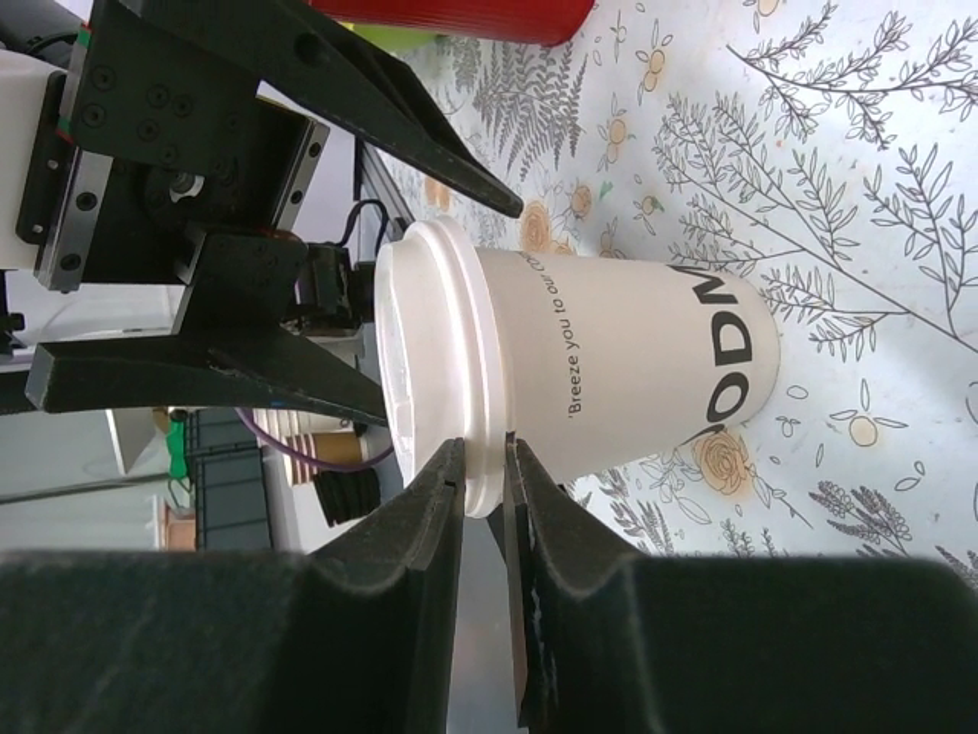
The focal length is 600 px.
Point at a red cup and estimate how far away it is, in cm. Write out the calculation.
Location: (524, 22)
Edges: (350, 22), (582, 22)
Size in the image = 582 - 350 = 232 px
Physical size ≈ 11.4 cm
Distance = focal length * physical size / size in the image = 600 * 11.4 / 232 = 29.5 cm
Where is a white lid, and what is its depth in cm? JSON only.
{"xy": [436, 320], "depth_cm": 15.4}
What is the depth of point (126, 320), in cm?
48.4
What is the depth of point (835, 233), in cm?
18.5
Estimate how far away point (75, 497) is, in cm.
287.9
